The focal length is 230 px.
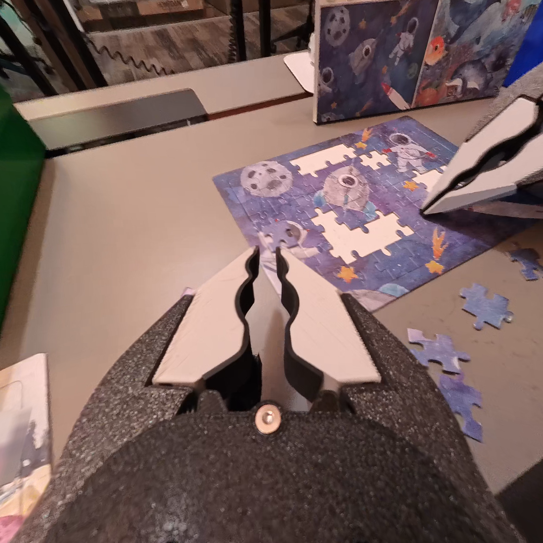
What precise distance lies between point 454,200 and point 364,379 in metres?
0.224

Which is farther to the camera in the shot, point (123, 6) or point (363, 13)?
point (123, 6)

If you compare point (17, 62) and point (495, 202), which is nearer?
point (495, 202)

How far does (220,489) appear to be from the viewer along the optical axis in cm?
4.1

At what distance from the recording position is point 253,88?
0.380 metres

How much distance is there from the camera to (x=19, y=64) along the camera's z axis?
6.136 ft

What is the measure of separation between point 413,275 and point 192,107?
1.270ft

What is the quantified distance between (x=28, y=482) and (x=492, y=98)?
668 millimetres

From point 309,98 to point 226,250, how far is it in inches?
12.29

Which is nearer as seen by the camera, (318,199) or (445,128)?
(318,199)

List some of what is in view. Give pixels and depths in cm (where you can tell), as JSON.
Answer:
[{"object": "space jigsaw puzzle", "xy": [264, 205], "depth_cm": 24.5}, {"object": "pale box", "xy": [20, 411]}, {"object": "puzzle box", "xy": [367, 58], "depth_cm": 28.7}]

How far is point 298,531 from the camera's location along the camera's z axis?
0.123 ft

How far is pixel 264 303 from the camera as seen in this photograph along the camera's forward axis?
189 millimetres

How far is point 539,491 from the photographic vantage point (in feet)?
0.404

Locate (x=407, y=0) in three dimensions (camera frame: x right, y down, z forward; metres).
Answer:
(0.156, -0.310, 0.261)

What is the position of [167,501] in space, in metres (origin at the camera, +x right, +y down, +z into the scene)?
(-0.018, 0.041, 0.040)

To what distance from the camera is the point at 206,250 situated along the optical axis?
216 mm

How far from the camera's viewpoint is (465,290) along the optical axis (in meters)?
0.192
